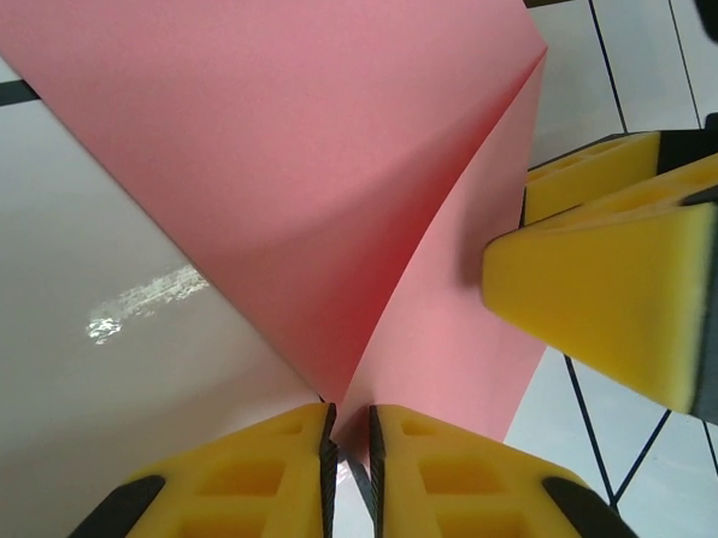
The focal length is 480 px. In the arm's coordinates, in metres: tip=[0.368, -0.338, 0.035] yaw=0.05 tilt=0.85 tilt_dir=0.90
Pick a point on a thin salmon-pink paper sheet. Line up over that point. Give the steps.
Thin salmon-pink paper sheet: pixel (318, 122)
Spot straight below the gripper: (292, 407)
Offset right in the picture ~ 0.005 m
Offset up in the picture ~ 0.071 m
Picture right, in the arm's axes = (cos(yaw), sin(yaw)) = (cos(0.05), sin(0.05)) = (0.999, 0.050)
Picture up, in the arm's axes = (-sin(yaw), cos(yaw)) = (-0.050, 0.999)
Move = offset right * picture right + offset up * picture up = 0.005 * (0.999, 0.050) + 0.071 * (-0.050, 0.999) = (0.001, 0.071) m
New position = tip + move = (0.368, -0.338) + (0.001, 0.071) = (0.369, -0.267) m
Distance to move = sqrt(0.001**2 + 0.071**2) = 0.071 m
Lined up already (within 0.02 m)? 0.071 >= 0.02, so no
